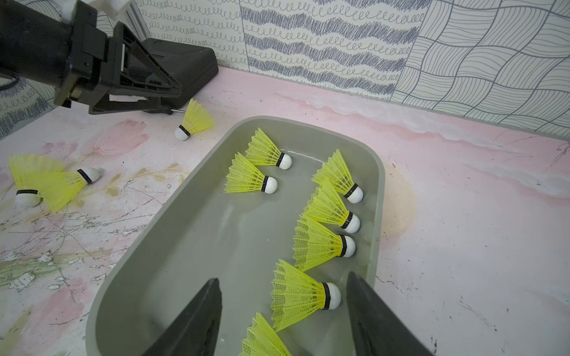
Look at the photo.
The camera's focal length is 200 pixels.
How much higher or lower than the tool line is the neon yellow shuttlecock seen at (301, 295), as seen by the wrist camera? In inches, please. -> 4 down
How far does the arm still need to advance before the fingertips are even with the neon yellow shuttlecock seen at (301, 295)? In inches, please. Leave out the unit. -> 3
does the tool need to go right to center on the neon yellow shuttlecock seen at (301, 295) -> yep
